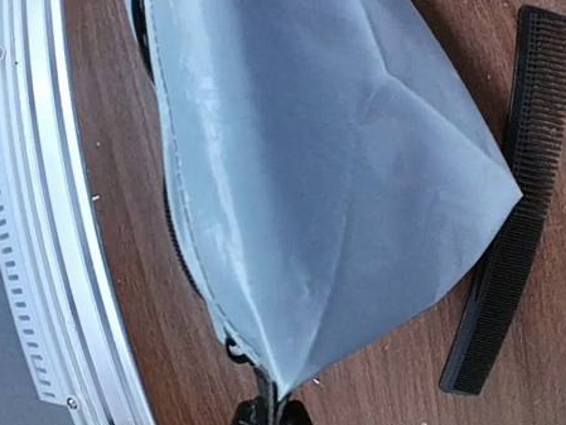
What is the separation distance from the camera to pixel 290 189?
0.291ft

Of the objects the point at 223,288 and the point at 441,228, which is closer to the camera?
the point at 223,288

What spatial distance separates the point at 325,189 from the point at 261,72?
2.9 centimetres

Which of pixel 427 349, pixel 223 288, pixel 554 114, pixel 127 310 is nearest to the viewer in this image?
pixel 223 288

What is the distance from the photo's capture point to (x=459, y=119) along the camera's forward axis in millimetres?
117

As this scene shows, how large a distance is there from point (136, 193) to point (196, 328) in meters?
0.082

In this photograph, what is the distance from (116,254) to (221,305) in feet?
0.589

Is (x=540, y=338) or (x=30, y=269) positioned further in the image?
(x=30, y=269)

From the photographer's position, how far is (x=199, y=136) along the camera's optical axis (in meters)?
0.089

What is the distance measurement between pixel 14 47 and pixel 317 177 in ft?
0.972

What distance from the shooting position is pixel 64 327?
0.890 feet

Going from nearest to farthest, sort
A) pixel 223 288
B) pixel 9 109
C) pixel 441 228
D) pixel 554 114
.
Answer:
pixel 223 288 → pixel 441 228 → pixel 554 114 → pixel 9 109

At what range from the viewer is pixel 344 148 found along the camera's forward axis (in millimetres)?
98

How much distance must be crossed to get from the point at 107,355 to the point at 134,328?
0.122 ft

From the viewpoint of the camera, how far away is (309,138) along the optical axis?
94mm

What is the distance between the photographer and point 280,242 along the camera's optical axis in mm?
86

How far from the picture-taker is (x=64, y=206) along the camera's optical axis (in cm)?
25.6

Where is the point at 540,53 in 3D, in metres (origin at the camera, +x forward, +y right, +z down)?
(0.146, 0.107, -0.064)

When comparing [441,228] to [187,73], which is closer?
[187,73]

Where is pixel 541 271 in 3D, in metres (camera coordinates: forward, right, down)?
(0.158, 0.110, 0.026)

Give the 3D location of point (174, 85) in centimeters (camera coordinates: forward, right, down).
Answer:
(9.3, -2.5, -2.9)

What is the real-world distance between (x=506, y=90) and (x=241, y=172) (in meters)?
0.129

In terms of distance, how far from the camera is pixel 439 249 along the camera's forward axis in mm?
111
